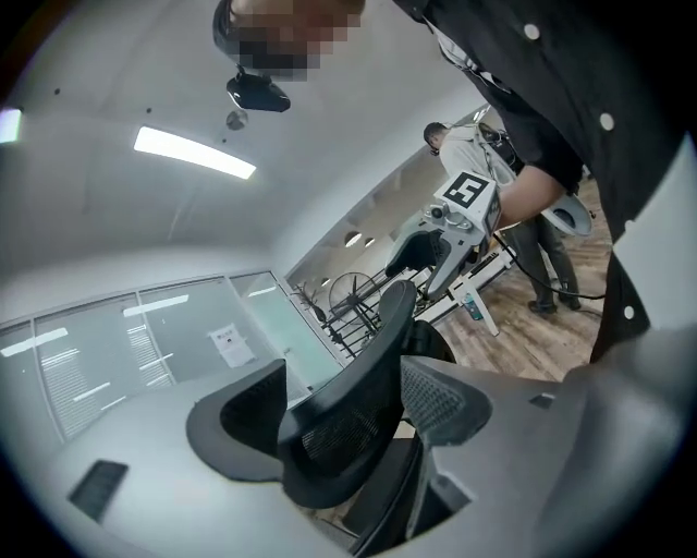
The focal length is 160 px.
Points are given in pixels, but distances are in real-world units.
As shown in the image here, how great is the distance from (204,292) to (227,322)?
0.446 metres

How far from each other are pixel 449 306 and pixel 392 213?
198.7 cm

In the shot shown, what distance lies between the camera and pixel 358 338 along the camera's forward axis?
268.0 cm

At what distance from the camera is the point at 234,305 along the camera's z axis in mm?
1805

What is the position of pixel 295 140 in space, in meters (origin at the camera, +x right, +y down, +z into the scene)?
(-0.781, -2.113, 2.012)

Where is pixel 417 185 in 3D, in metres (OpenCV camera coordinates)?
(1.310, -1.698, 2.652)

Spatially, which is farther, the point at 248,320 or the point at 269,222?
the point at 269,222

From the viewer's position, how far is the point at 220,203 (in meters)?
2.110

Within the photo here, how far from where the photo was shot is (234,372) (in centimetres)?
131.8

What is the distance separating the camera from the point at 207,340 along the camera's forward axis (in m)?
1.287

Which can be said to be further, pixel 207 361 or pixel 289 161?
pixel 289 161

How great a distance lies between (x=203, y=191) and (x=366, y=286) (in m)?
2.775

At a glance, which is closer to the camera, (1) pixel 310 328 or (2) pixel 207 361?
(2) pixel 207 361

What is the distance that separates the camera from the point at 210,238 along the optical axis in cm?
205.1

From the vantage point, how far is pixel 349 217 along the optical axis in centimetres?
258.9

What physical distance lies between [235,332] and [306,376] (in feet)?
3.952

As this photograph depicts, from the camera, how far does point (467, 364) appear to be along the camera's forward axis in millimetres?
1157
